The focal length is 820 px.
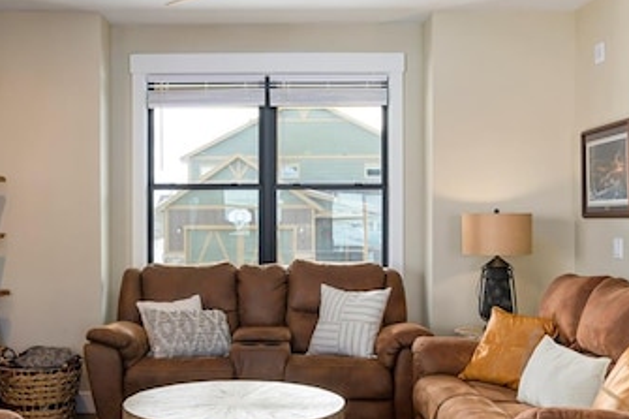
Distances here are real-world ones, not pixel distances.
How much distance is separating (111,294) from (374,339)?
1.89m

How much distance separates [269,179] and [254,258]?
1.89 ft

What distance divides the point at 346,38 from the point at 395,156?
895mm

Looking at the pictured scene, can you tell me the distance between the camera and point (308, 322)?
531 centimetres

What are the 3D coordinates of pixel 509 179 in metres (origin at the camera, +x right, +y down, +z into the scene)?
(1.29, -0.19, 5.65)

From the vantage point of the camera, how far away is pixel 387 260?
5.92 metres

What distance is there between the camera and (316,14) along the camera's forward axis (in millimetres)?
5576

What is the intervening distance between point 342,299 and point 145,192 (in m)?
1.64

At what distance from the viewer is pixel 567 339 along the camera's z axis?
4105 mm

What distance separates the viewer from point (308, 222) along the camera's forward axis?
595 centimetres

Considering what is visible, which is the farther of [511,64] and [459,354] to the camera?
[511,64]

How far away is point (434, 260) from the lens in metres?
5.58

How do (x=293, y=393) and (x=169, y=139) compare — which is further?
(x=169, y=139)

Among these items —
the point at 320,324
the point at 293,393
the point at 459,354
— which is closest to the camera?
the point at 293,393

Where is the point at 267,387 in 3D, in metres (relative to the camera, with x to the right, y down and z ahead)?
(-0.22, 0.83, 3.75)

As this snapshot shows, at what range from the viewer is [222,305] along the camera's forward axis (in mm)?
5336

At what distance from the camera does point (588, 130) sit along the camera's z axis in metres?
5.38

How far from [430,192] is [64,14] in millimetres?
2711

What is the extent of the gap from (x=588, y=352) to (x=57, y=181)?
11.2 ft

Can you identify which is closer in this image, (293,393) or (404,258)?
(293,393)

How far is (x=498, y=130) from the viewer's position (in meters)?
5.67

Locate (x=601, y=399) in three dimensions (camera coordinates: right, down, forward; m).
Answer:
(1.03, 0.69, 3.03)

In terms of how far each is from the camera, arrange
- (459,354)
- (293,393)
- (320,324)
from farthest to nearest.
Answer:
(320,324), (459,354), (293,393)
